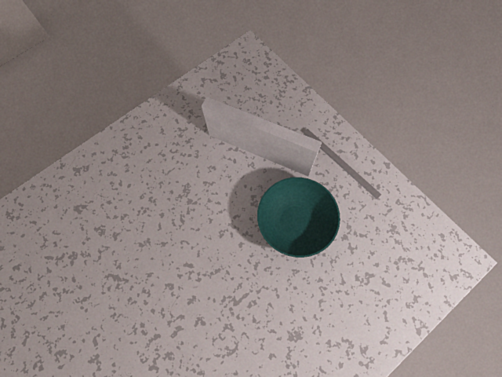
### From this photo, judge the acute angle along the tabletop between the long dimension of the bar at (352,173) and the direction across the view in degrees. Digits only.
47

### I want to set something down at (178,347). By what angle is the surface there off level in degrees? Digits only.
0

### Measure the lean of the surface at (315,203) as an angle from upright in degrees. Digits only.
47

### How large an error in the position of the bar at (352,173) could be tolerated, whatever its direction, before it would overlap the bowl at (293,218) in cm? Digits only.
7.8

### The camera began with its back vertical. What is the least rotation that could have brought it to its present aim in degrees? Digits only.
71

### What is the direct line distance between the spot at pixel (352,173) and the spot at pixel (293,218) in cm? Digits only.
14.2

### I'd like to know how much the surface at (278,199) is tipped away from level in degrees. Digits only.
46

